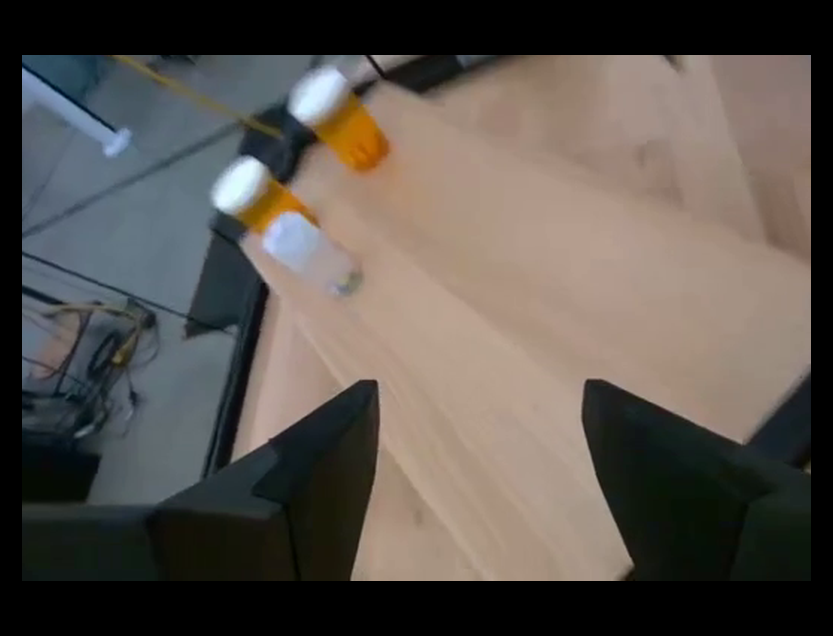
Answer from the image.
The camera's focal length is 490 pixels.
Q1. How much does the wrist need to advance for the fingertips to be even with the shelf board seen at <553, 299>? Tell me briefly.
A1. Approximately 15.0 cm.

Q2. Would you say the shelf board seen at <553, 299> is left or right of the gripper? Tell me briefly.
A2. The answer is right.

